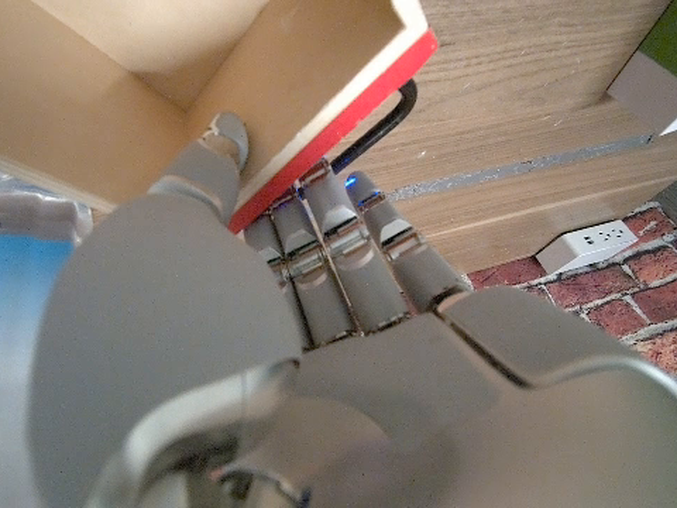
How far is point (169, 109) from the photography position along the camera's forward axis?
162 mm

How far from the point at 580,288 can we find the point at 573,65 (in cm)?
51.2

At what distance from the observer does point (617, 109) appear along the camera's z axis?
0.36m

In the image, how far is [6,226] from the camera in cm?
13.1

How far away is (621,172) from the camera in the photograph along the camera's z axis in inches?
19.55

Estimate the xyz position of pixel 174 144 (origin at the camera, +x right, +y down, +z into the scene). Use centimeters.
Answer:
(-8.6, -5.2, 15.4)

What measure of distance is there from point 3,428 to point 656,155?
693mm

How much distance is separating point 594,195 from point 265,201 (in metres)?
0.58

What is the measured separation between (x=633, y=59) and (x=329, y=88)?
327mm

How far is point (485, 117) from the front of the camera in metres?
0.29

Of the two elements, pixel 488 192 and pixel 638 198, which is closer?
pixel 488 192

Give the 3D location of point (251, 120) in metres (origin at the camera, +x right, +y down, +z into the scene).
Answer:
(-0.036, -0.050, 0.126)

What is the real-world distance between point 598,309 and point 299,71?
740 mm

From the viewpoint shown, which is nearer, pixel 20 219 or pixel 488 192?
pixel 20 219

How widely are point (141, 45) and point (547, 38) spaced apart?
10.60 inches

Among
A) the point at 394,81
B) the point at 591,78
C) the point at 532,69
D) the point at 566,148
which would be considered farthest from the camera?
the point at 566,148

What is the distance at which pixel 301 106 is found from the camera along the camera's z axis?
11.0 centimetres

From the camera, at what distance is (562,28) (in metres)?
0.25

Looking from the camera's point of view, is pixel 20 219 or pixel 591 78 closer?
pixel 20 219

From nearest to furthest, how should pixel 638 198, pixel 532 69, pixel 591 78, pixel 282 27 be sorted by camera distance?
pixel 282 27, pixel 532 69, pixel 591 78, pixel 638 198

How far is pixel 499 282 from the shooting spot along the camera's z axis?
64.0 cm

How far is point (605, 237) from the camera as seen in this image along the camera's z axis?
25.09 inches

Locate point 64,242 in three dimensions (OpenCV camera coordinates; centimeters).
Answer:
(-14.7, -0.6, 14.9)
